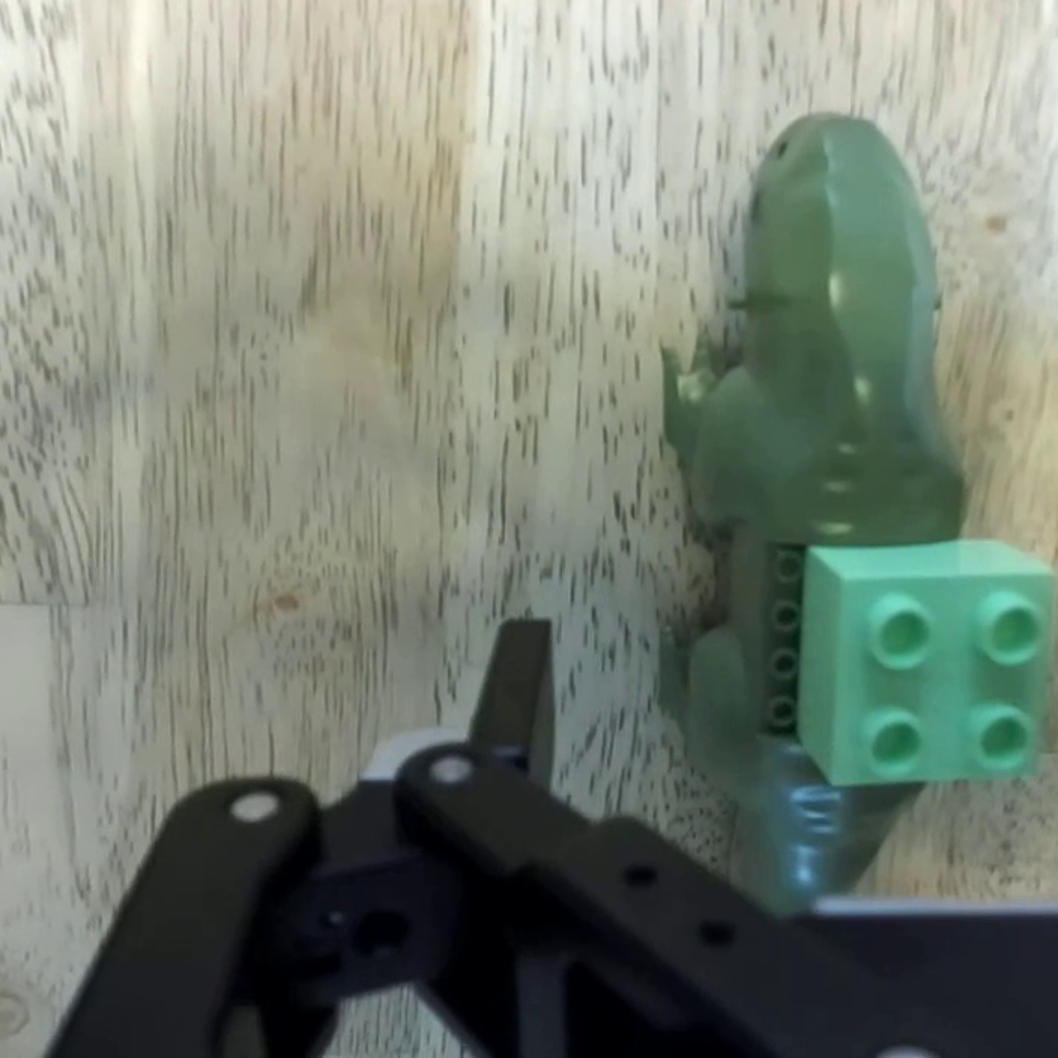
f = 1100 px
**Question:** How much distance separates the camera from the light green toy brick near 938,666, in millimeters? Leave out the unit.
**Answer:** 155

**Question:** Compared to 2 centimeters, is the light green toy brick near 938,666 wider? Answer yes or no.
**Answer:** yes

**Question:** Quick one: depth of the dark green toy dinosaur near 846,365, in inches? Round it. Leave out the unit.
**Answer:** 7

